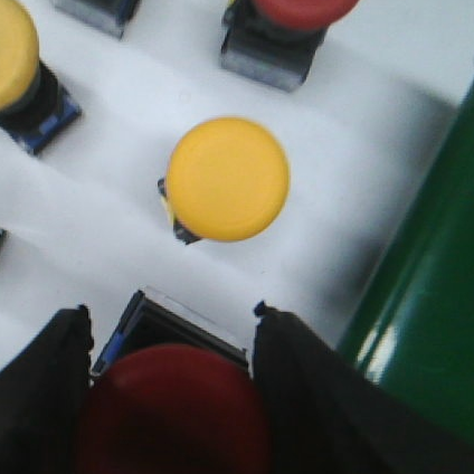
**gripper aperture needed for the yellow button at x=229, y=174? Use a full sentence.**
From the image, the width of the yellow button at x=229, y=174 is estimated at 3.8 centimetres.

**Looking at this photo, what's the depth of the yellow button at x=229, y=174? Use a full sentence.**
The z-distance from the camera to the yellow button at x=229, y=174 is 16.7 centimetres.

